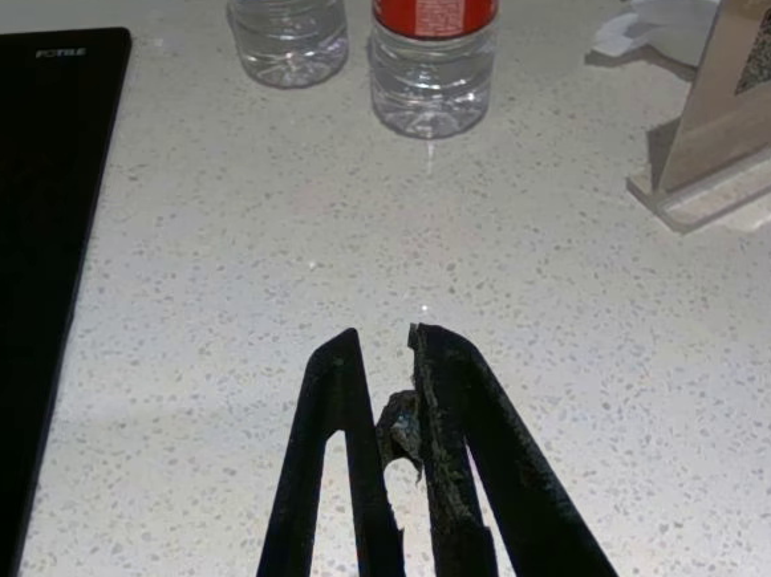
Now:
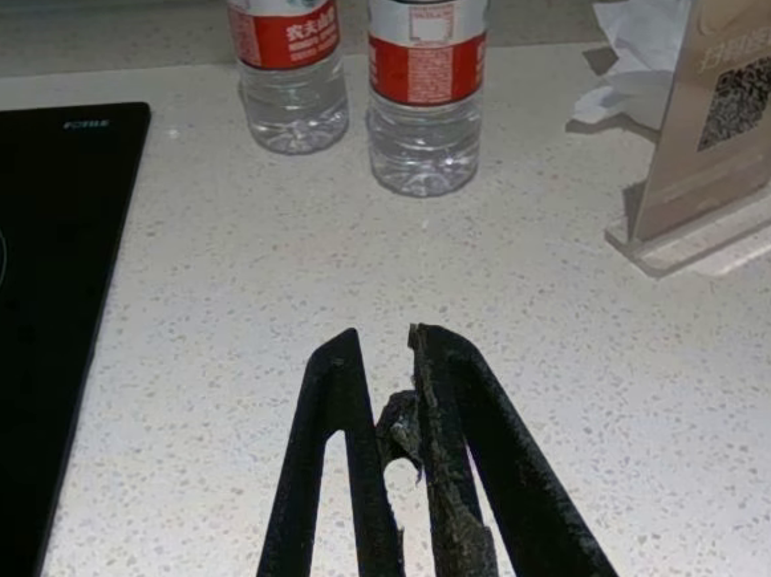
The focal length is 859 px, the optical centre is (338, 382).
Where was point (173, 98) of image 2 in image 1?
[155, 23]
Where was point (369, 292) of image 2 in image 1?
[371, 247]
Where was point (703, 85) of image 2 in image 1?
[749, 20]
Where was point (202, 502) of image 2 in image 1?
[191, 483]
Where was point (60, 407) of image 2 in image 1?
[37, 377]
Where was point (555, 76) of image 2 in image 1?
[573, 0]
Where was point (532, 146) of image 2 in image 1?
[548, 81]
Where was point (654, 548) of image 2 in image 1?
[676, 538]
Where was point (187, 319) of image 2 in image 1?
[174, 276]
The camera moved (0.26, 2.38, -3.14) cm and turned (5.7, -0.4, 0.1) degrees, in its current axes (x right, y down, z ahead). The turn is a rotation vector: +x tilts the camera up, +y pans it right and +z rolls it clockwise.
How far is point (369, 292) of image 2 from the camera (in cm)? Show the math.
In image 1: (371, 247)
Lens distortion: small
Without the rotation = (371, 247) rotated by (-5.7, 0.4, -0.1) degrees = (376, 333)
Shift in y = 333 - 292 = 41 px
Pixels from centre = 333 - 382 = -49 px
Depth = (focal length * move down - pixels from centre * move ahead) / shift = (859 * 2.38 - (-49) * (-3.14)) / 41 = (2044.42 - 153.86) / 41 = 1890.56 / 41 = 46.1 cm
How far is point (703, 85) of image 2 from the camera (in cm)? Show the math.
In image 1: (749, 20)
Lens distortion: small
Without the rotation = (749, 20) rotated by (-5.7, 0.4, -0.1) degrees = (741, 115)
Shift in x = 741 - 703 = 38 px
Pixels from centre = 741 - 338 = 403 px
Depth = (focal length * move right - pixels from centre * move ahead) / shift = (859 * 0.26 - 403 * (-3.14)) / 38 = (223.34 - (-1265.42)) / 38 = 1488.76 / 38 = 39.2 cm
